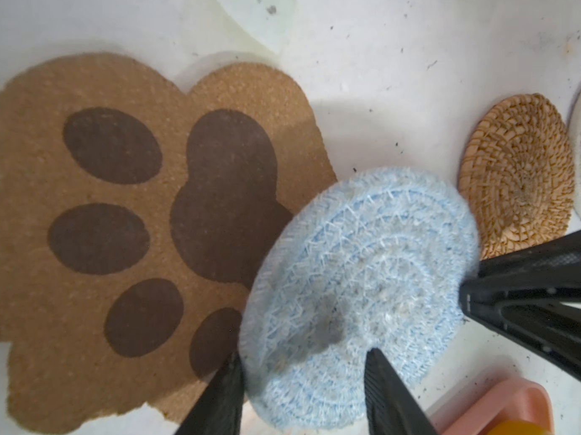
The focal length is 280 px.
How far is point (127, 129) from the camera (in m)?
0.084
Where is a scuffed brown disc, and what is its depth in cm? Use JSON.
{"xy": [517, 176], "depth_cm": 16.7}
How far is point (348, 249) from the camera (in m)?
0.096
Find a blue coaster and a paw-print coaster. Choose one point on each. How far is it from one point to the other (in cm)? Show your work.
Blue coaster: pixel (366, 267), depth ~ 10.2 cm
Paw-print coaster: pixel (97, 262), depth ~ 8.3 cm
Gap across the image ~ 8.3 cm
Depth gap = 10.2 - 8.3 = 1.9 cm
Distance = sqrt(gap across the image**2 + depth gap**2) = sqrt(8.3**2 + 1.9**2) = 8.5 cm
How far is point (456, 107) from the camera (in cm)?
14.8
